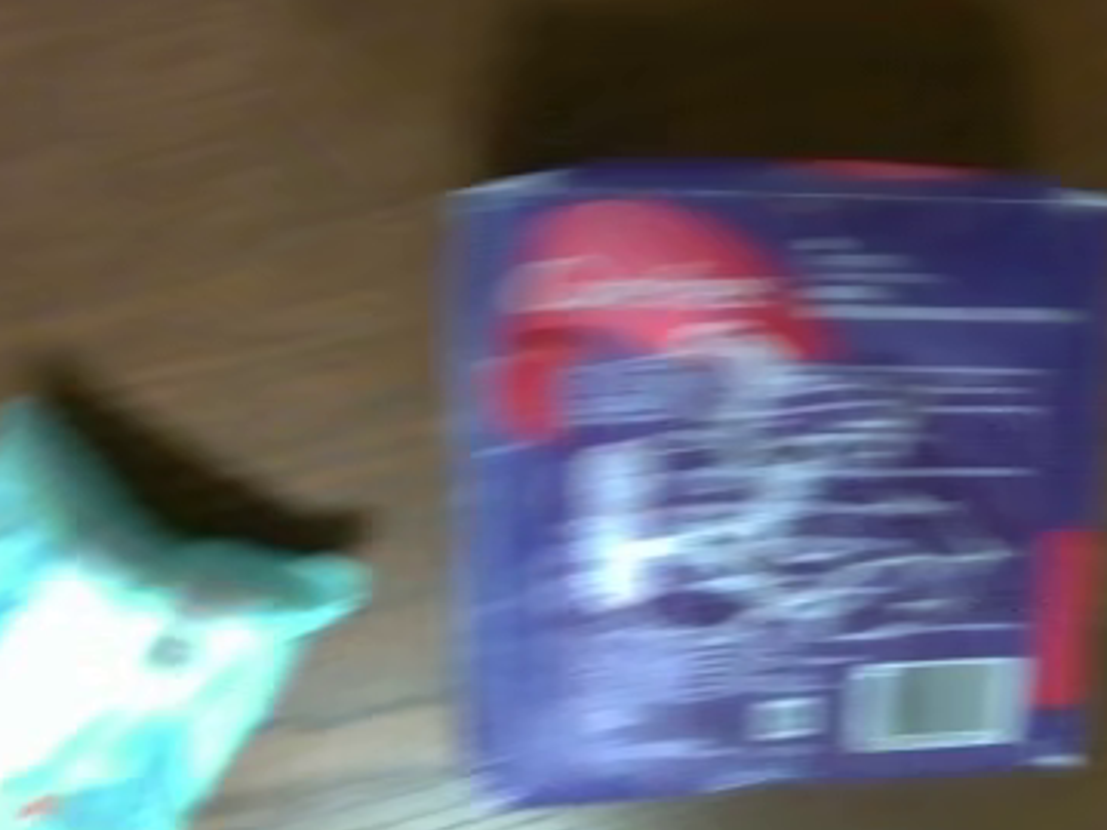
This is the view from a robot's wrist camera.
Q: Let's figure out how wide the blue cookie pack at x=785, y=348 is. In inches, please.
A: Roughly 5 inches.
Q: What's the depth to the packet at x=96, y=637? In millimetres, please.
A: Roughly 200 millimetres.
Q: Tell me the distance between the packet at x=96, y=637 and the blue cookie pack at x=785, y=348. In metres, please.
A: Roughly 0.15 metres.
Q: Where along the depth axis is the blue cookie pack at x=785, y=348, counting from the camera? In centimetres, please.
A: Roughly 18 centimetres.
